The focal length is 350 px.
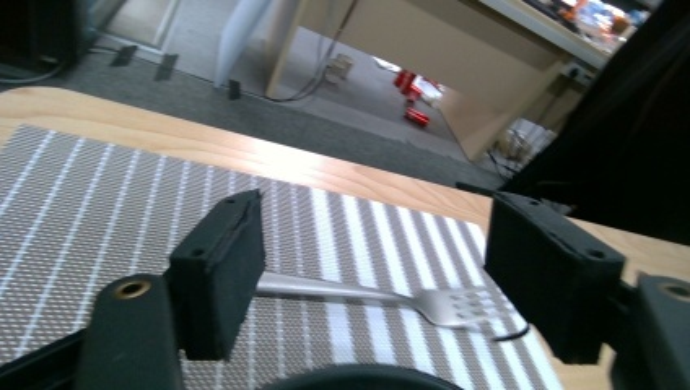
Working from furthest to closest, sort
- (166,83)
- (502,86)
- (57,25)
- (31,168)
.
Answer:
(502,86)
(166,83)
(57,25)
(31,168)

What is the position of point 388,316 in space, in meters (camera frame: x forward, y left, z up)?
(0.191, -0.024, -0.066)

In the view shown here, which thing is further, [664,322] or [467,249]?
[467,249]

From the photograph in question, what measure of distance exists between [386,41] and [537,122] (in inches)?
38.41

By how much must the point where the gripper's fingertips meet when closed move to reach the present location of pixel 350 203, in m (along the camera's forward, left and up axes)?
(0.126, 0.005, 0.001)

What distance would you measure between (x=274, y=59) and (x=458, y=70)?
799 millimetres

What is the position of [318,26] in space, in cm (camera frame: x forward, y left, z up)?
(129.7, 9.6, 62.0)

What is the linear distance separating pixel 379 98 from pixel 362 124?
1.269 feet

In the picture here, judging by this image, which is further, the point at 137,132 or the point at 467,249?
the point at 467,249

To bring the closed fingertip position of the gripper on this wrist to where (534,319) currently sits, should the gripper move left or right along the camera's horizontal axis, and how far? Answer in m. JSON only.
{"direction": "right", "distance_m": 0.035}

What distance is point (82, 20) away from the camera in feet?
3.235

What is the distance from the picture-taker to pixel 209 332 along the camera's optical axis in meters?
0.069

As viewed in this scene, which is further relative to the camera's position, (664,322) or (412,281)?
(412,281)

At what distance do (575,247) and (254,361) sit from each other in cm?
12.6

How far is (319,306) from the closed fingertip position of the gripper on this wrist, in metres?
0.082

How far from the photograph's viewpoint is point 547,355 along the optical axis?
0.226 metres

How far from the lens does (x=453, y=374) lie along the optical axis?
0.184 metres

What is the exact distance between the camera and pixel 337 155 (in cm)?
143.2

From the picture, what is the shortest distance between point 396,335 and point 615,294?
0.131 meters

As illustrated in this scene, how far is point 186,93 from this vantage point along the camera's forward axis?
127.2 cm

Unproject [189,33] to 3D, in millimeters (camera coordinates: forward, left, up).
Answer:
(1563, 689, 721)

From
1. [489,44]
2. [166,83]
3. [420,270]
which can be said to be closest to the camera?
[420,270]

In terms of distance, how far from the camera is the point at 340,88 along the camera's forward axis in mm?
1857

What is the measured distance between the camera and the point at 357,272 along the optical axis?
0.663 ft

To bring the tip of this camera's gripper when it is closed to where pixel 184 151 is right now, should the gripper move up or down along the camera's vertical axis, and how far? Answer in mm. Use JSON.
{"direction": "up", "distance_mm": 32}

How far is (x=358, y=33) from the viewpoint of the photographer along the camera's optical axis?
134.2cm

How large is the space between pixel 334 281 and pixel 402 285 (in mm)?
46
